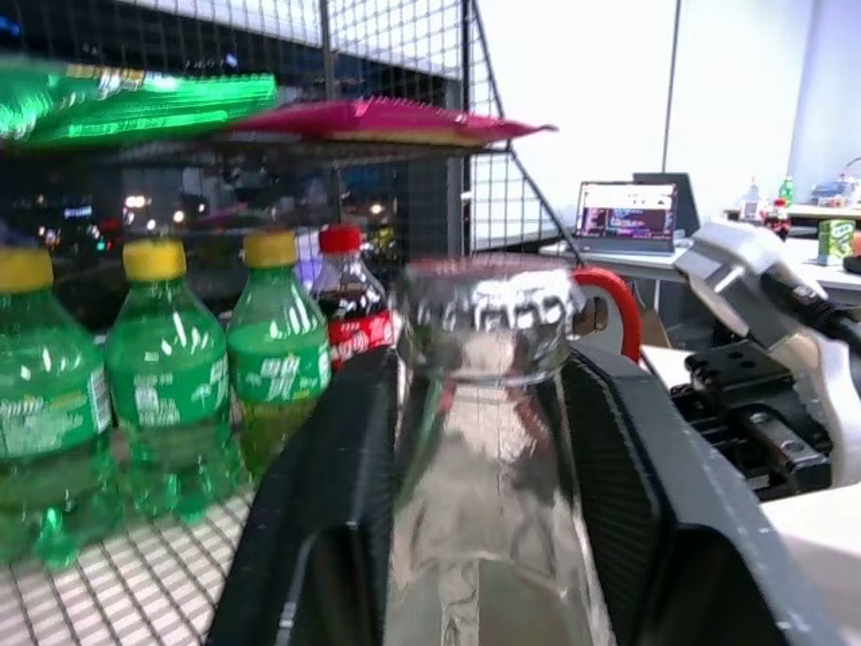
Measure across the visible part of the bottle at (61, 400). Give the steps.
Actual size ≈ 13.5 cm
Endpoints: (61, 306), (61, 565)
Size in the image = 565 − 306 = 259 px
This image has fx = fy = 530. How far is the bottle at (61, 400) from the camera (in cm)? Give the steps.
Depth = focal length × actual size / size in the image = 530 × 13.5 / 259 = 27.6 cm
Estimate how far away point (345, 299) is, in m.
0.361
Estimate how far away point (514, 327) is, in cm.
7.7
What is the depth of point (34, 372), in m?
0.247
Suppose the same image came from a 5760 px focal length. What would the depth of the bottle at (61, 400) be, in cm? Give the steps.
Depth = focal length × actual size / size in the image = 5760 × 13.5 / 259 = 300.2 cm
